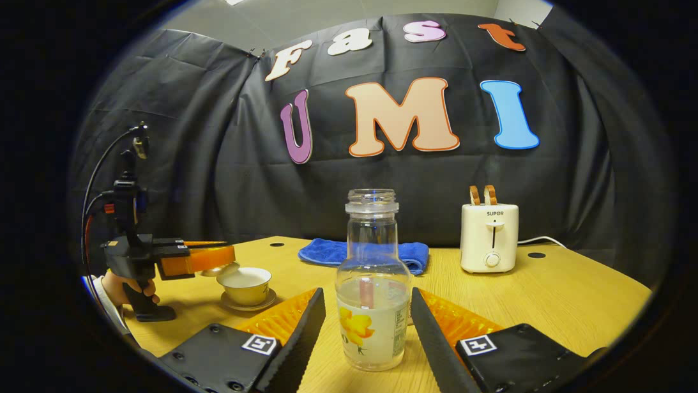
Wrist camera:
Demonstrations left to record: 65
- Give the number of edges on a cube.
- 12 edges
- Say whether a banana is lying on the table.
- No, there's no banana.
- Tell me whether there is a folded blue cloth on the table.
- Yes, a blue cloth is lying on the table.
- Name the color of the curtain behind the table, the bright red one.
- The curtain is black, not red.
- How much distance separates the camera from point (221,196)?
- 45.0 in
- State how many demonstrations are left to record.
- 65 demonstrations
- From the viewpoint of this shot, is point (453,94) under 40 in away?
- Yes
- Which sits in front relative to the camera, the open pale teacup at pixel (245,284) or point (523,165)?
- The open pale teacup at pixel (245,284)
